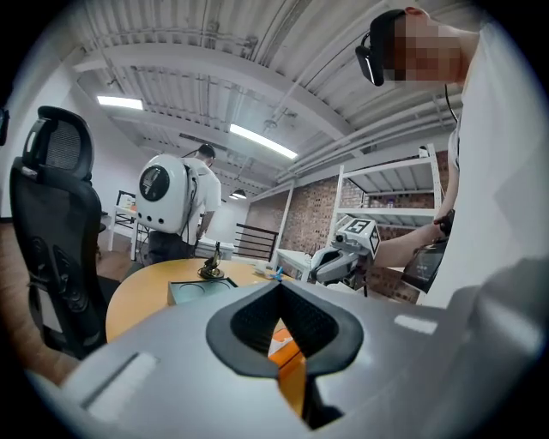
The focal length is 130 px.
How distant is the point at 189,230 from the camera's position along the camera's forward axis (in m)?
0.81

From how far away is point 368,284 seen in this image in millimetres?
1323

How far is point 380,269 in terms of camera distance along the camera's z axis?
1.25 m

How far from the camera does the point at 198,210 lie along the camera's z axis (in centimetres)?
84.5

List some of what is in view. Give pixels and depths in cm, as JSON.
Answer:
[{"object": "white pack", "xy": [167, 197], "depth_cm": 58.3}]

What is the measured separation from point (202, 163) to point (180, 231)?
1.820ft

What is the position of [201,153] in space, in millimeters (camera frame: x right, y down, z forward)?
(-674, -589, 999)

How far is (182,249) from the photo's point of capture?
0.78m

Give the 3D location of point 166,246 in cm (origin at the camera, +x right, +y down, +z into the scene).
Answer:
(-72.5, 18.8, 70.1)

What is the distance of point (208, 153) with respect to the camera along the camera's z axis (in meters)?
1.02

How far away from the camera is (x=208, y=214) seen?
3.309 ft

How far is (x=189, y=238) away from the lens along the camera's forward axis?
2.658 feet
